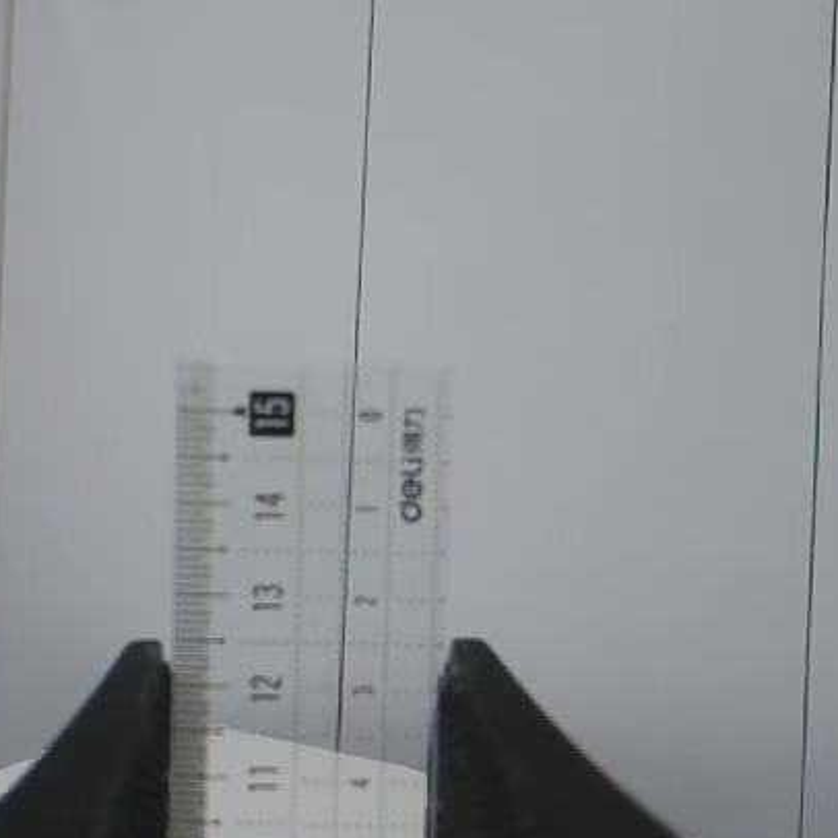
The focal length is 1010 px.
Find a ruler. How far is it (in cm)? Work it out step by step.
Location: (312, 469)
Endpoints: (174, 676), (434, 680)
Size in pixels = √((434 - 174)² + (680 - 676)²) = 260 px
True size ≈ 2.8 cm
Depth = focal length · true size / size in pixels = 1010 · 2.8 / 260 = 10.9 cm
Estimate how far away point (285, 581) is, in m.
0.104
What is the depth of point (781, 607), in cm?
81.9
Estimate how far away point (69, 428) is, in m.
1.144
